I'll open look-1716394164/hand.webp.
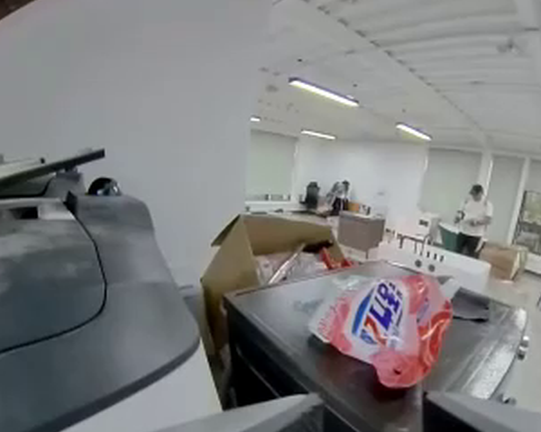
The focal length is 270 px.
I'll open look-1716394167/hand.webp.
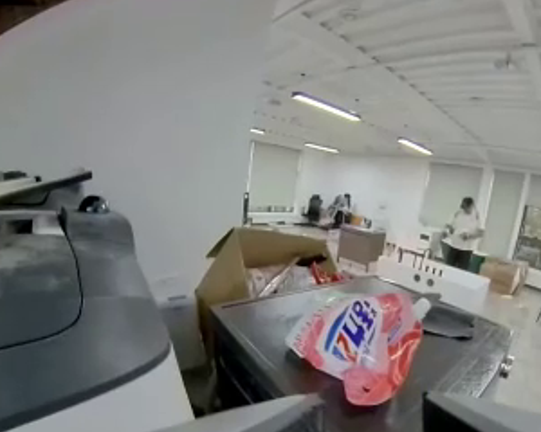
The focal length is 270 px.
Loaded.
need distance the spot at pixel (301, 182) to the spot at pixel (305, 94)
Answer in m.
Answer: 2.35 meters.
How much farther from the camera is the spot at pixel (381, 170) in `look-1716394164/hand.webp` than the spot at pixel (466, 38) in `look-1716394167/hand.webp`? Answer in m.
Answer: 3.25 meters.
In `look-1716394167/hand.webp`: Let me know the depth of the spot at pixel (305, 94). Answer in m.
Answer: 3.47 meters.
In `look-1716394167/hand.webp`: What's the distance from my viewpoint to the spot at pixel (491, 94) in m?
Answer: 2.35 meters.
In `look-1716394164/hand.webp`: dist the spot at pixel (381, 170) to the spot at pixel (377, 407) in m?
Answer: 5.21 meters.
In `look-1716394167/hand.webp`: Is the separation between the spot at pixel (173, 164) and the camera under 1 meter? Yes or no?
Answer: No.
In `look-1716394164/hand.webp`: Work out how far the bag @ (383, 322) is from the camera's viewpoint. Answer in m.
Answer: 0.36 meters.
